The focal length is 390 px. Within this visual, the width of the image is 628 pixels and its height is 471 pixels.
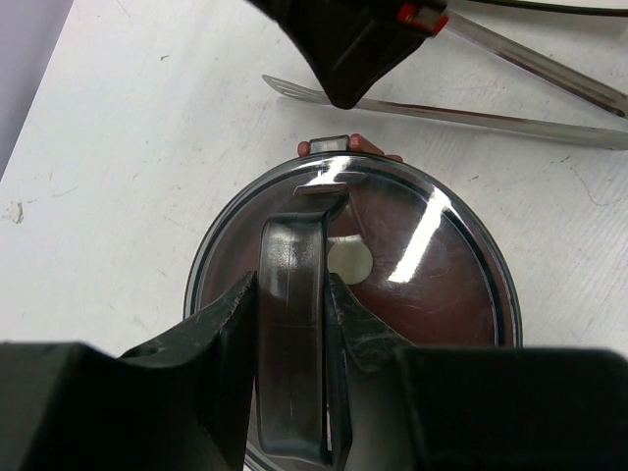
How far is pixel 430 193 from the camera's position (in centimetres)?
15.3

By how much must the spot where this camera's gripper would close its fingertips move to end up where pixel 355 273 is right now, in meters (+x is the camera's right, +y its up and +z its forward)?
(0.027, 0.002, 0.018)

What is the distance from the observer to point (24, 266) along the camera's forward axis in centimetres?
45.7

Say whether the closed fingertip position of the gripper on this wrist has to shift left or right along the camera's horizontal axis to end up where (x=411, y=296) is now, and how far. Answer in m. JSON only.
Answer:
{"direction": "right", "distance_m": 0.049}

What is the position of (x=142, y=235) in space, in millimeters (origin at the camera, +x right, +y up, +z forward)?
(-167, 4, 390)

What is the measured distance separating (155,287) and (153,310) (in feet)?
0.08

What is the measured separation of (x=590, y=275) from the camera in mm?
250

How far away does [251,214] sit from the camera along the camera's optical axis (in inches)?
6.87

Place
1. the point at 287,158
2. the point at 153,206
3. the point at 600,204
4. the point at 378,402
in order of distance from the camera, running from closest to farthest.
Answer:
the point at 378,402 < the point at 600,204 < the point at 287,158 < the point at 153,206

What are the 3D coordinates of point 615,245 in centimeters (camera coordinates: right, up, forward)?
(19.9, -0.4, 24.6)

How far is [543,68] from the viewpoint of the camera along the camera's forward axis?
25.9 centimetres

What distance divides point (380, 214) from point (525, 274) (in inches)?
6.36

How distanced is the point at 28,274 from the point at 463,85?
0.50 m

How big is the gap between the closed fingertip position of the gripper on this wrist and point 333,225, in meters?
0.03

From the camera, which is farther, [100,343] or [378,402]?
[100,343]

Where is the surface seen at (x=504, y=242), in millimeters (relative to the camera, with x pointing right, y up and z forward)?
(139, -3, 270)

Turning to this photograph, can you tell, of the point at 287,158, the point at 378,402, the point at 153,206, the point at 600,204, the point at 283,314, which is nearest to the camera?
the point at 378,402

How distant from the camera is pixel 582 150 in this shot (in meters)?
0.26

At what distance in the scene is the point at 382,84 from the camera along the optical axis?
0.31 meters

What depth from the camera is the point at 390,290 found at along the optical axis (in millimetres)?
163

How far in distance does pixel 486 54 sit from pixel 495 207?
0.11 m

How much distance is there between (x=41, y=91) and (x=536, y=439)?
58.3 cm

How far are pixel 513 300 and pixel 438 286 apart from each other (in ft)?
0.09

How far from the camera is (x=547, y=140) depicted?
26.3 centimetres

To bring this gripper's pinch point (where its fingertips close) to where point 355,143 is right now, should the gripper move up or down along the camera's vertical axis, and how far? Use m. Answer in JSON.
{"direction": "up", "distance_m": 0.058}

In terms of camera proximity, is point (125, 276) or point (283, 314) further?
point (125, 276)
